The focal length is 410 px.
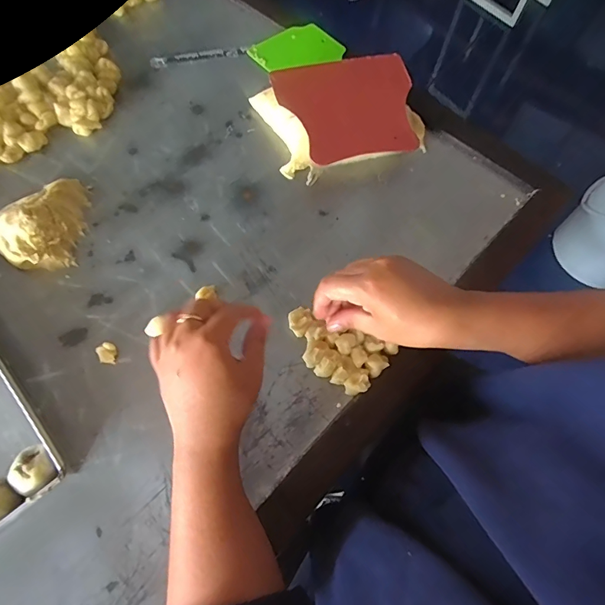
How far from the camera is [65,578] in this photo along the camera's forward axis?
0.33 m

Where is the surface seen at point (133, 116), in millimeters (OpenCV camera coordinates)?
(-221, -244, 543)

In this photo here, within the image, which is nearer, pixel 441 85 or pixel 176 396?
pixel 176 396

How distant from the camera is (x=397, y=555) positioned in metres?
0.25

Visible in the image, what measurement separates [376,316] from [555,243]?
3.863ft

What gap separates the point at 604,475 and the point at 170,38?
0.72 metres

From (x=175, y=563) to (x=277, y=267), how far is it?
0.957ft

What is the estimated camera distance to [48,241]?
43.3 centimetres

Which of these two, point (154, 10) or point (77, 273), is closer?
point (77, 273)

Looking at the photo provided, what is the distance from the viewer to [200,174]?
1.693ft

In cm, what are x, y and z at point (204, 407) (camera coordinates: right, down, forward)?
(-7.6, 8.1, 32.1)

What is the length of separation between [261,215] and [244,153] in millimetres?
97

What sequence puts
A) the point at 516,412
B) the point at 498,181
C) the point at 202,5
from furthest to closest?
1. the point at 202,5
2. the point at 498,181
3. the point at 516,412

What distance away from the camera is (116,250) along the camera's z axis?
0.46m

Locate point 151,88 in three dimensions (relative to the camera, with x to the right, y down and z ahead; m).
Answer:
(-0.205, -0.291, 0.562)

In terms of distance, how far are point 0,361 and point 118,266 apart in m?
0.14

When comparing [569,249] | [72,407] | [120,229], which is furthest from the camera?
[569,249]

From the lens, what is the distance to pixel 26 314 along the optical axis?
0.42m

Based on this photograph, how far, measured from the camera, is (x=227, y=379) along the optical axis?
1.079ft

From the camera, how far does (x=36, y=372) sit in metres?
0.39

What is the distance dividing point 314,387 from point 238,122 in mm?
361

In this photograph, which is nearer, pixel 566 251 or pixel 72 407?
pixel 72 407

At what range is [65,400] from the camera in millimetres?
375
